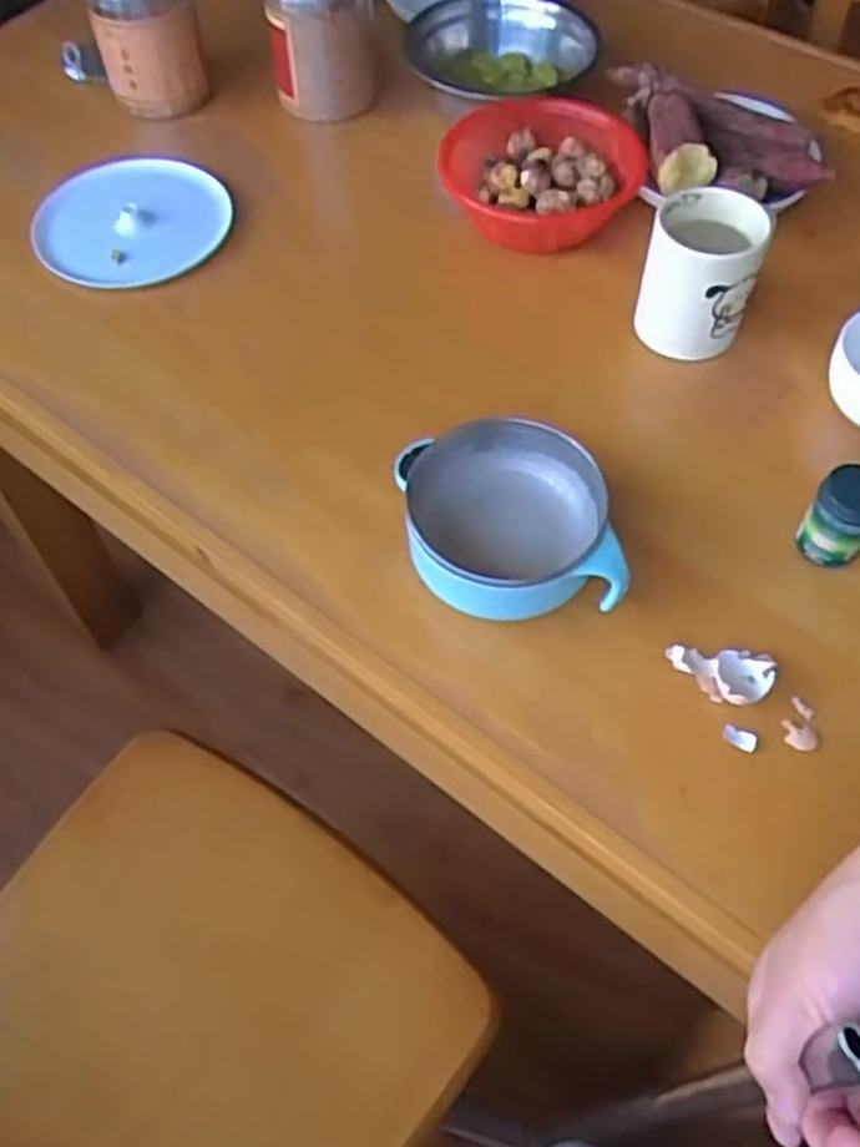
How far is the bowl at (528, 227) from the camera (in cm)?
81.2
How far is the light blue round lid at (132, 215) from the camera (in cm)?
80.8
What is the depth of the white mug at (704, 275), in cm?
71.5
